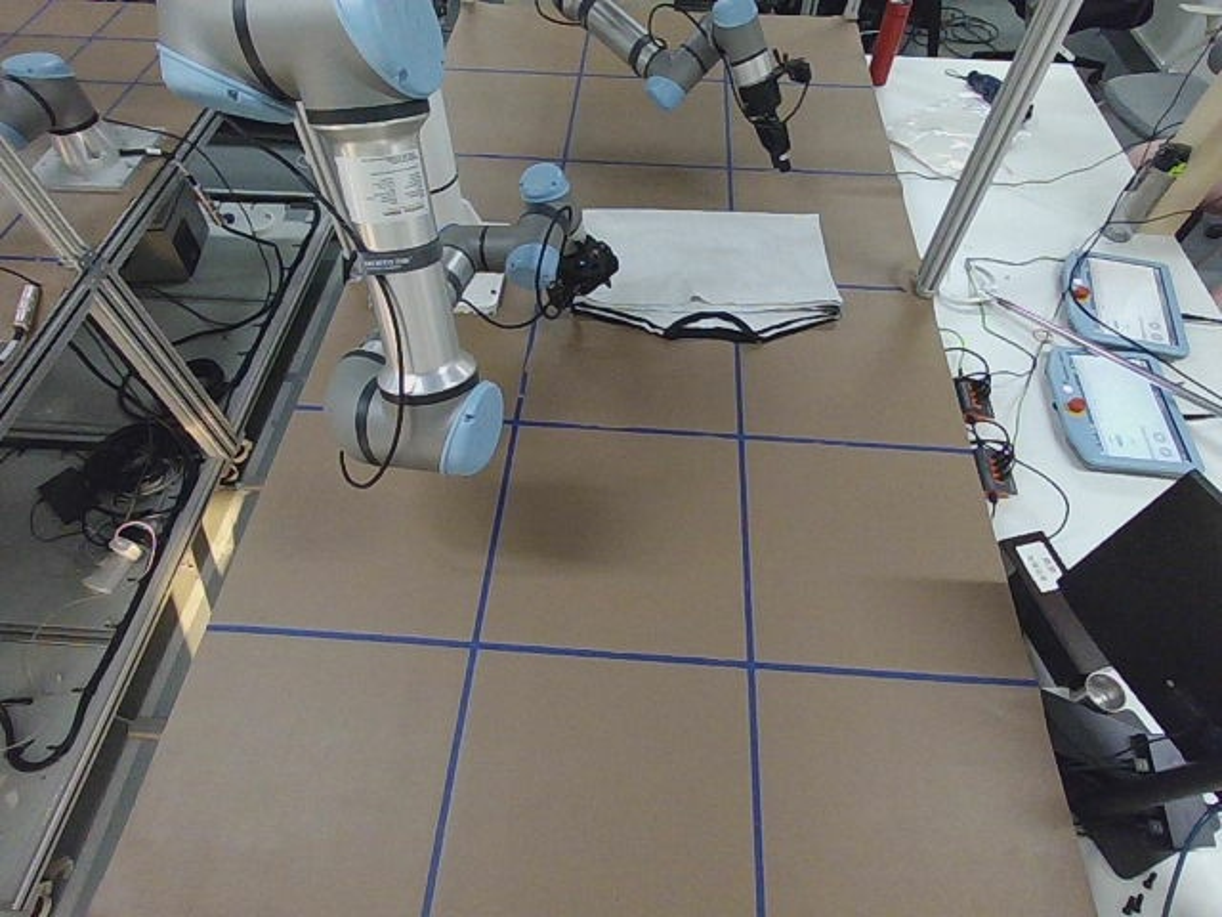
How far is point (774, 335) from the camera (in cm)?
137.2
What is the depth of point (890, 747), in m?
0.942
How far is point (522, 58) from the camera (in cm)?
199.1
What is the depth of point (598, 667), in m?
1.004
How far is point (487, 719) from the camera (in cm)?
96.4
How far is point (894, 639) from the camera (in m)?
1.031
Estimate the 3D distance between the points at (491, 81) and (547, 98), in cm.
18.3
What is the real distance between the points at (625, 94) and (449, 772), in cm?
169.0
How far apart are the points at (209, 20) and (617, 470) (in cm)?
79.8
